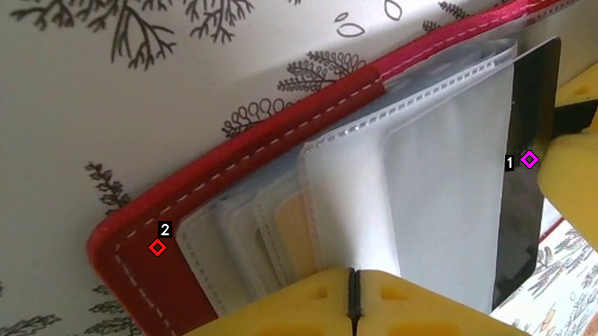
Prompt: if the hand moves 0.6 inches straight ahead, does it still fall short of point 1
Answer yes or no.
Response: Yes

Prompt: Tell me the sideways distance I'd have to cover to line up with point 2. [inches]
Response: 1.3 inches left

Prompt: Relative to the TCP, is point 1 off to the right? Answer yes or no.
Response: Yes

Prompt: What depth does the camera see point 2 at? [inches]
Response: About 2.9 inches

